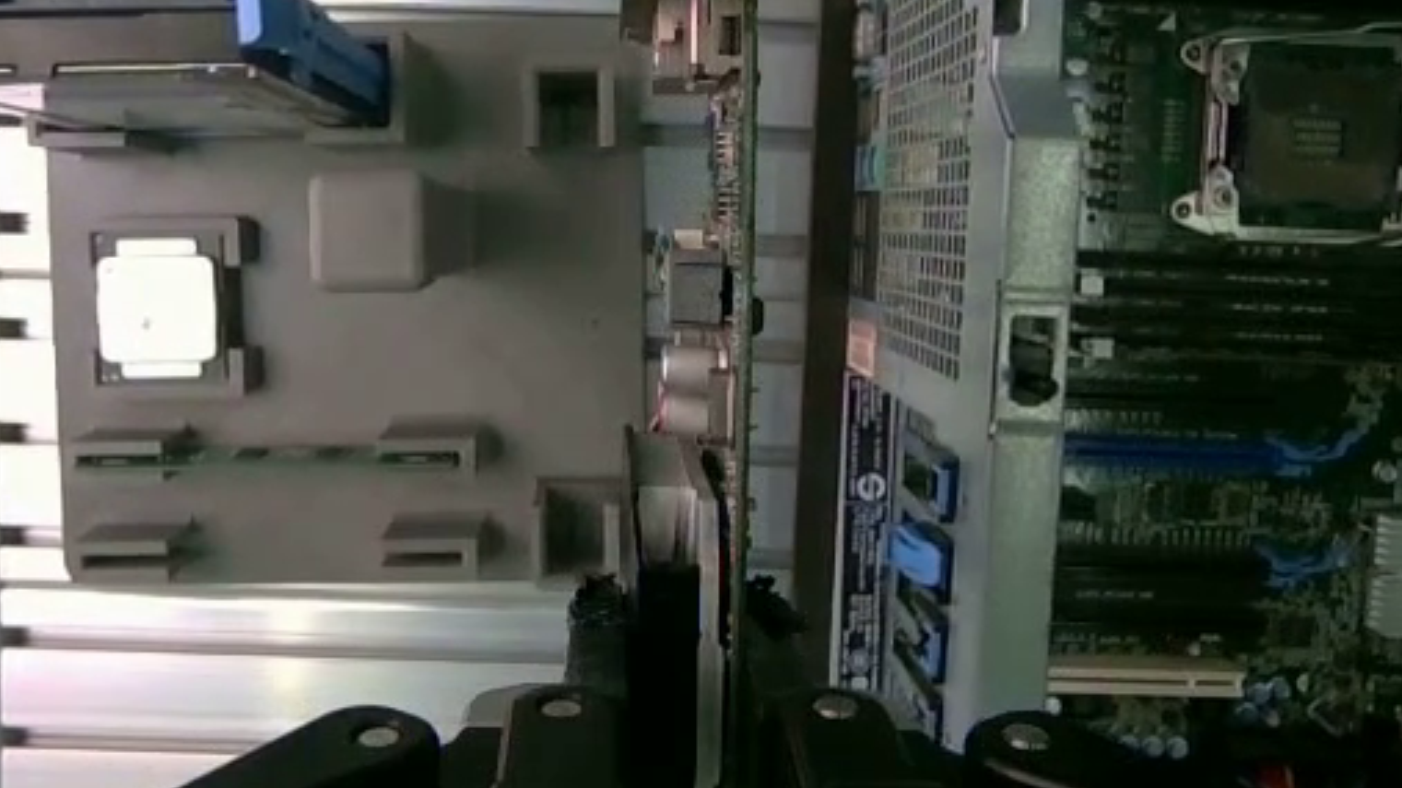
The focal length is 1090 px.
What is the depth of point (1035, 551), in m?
0.244
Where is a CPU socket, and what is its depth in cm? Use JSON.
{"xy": [1314, 120], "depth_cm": 38.5}
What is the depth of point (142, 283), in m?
0.386
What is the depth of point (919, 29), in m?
0.314
